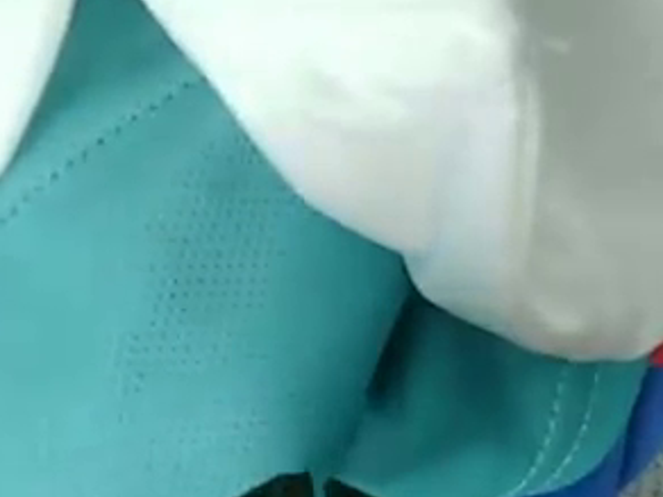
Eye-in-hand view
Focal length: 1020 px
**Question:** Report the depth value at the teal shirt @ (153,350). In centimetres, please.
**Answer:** 12.7 centimeters.

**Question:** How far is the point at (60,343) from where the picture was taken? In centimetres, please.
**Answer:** 12.9 centimeters.

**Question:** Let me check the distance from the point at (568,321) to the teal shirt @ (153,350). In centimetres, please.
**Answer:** 5.1 centimeters.

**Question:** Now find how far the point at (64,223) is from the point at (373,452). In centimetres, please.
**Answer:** 4.8 centimeters.

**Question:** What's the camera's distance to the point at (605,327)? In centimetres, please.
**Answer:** 11.4 centimeters.

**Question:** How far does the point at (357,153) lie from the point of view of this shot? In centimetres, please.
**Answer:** 10.5 centimeters.

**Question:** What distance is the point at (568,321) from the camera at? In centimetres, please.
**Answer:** 11.0 centimeters.

